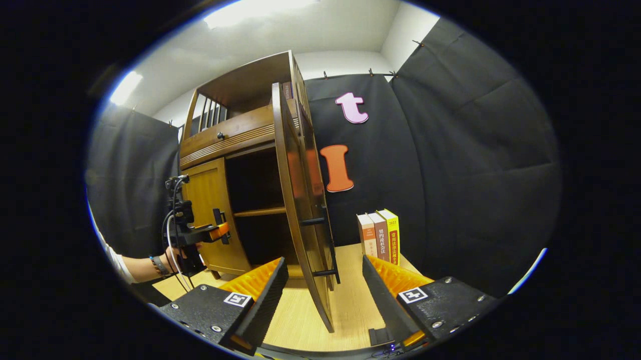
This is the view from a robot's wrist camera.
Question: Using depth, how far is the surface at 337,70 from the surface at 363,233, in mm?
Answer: 1322 millimeters

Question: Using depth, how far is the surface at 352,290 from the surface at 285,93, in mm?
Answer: 957 millimeters

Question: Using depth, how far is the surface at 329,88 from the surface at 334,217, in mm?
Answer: 993 millimeters

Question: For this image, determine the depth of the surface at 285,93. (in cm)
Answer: 63.2 centimeters

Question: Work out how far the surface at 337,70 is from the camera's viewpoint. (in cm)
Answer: 97.6 centimeters

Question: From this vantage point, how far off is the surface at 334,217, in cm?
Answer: 91.3 centimeters

